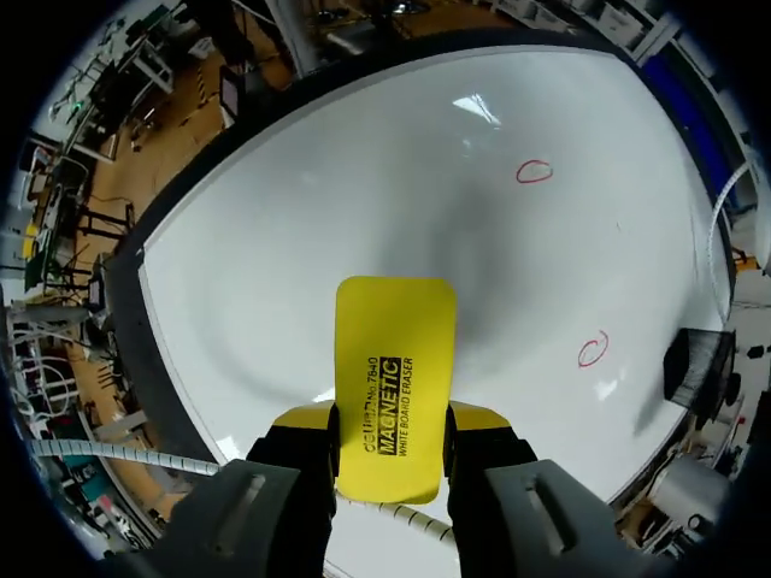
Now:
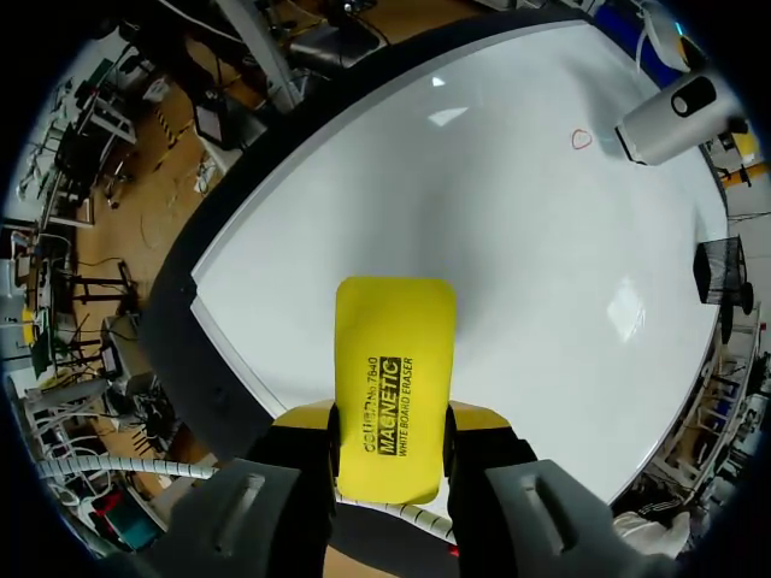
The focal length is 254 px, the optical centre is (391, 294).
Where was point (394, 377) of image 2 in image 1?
moved
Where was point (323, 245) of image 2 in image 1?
[219, 246]
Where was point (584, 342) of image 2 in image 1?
hidden
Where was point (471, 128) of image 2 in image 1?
[380, 147]
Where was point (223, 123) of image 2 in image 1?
[240, 99]
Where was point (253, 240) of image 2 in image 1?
[182, 229]
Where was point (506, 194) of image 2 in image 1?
[388, 225]
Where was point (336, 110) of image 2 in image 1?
[271, 120]
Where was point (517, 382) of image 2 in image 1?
hidden
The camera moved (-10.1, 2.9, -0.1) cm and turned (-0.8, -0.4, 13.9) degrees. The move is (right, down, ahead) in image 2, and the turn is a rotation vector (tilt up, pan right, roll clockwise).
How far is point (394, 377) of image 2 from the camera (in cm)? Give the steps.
Same point in image 1: it moved, so can't triangulate
Estimated depth ≈ 9.2 cm
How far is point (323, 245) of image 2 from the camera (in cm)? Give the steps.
Same point in image 1: (219, 246)
Lens distortion: too large to triangulate
Estimated depth ≈ 17.8 cm
